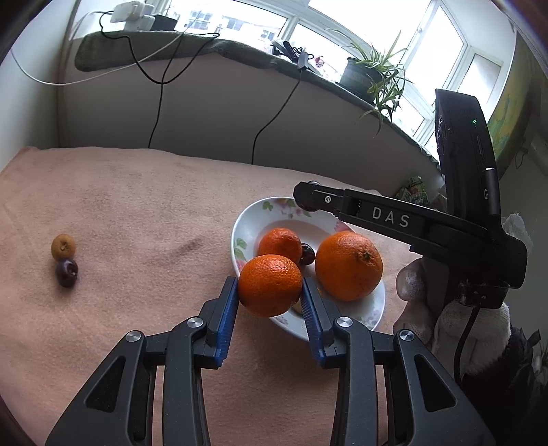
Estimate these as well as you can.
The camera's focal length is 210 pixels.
The straight-line distance between the floral plate at <239, 236> and the tangerine at <270, 290> is 3.7 inches.
Between pixel <257, 214> and the floral plate at <239, 236>, the one closer to the camera is the floral plate at <239, 236>.
The estimated distance from pixel <382, 249> to pixel <269, 296> is 11.6 inches.
